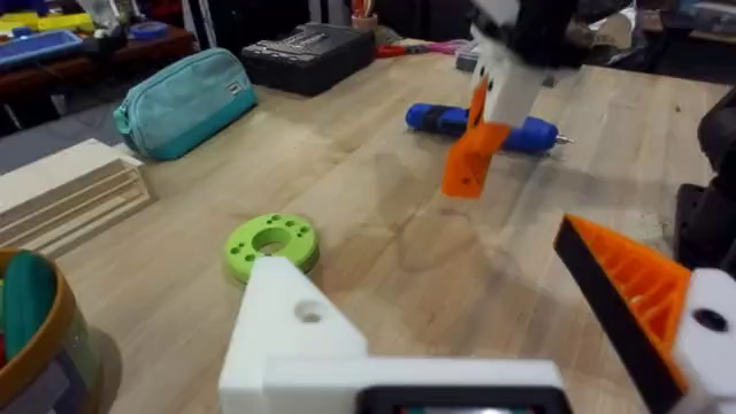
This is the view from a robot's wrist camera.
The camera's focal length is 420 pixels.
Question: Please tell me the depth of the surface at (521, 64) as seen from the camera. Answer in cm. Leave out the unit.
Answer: 32.1

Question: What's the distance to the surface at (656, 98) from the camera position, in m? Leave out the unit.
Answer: 0.694

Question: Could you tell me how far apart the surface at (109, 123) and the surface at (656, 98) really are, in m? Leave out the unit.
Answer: 1.490

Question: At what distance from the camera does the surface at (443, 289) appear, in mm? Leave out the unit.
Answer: 380

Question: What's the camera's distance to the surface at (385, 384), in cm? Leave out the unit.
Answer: 8.5

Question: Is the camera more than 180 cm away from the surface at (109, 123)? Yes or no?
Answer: no

